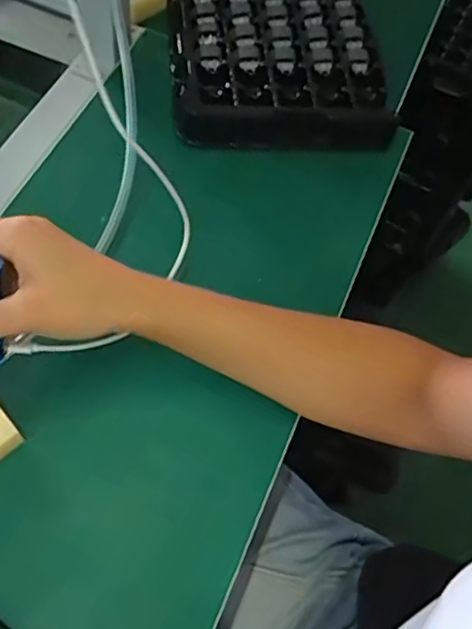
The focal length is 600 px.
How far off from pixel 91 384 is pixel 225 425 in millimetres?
102

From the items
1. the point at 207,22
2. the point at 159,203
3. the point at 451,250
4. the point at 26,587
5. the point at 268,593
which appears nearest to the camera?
the point at 26,587

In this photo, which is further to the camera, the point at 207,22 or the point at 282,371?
the point at 207,22

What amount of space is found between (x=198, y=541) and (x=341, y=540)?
188 millimetres

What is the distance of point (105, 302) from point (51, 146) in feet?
0.836

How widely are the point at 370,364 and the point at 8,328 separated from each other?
0.763 feet

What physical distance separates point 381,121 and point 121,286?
0.330 metres

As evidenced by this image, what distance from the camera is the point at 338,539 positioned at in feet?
1.830

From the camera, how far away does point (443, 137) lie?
0.941m

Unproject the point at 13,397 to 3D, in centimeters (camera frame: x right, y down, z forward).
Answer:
(-16.1, 6.0, 42.3)

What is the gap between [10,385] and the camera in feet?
1.388

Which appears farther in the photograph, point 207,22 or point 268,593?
point 207,22

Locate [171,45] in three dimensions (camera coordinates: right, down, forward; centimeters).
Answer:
(-6.7, -27.5, 60.8)

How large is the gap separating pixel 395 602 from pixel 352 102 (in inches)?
17.11

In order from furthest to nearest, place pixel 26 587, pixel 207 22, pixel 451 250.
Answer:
pixel 451 250
pixel 207 22
pixel 26 587

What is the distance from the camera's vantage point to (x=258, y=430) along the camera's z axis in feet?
1.442

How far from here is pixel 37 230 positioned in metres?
0.367

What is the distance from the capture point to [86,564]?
0.404m

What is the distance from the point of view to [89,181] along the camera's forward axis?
56.5cm

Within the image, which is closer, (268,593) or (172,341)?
(172,341)

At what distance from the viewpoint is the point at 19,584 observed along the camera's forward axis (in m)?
0.386

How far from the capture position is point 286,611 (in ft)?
1.740

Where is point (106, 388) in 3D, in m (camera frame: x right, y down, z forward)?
(-0.095, 0.054, 0.433)
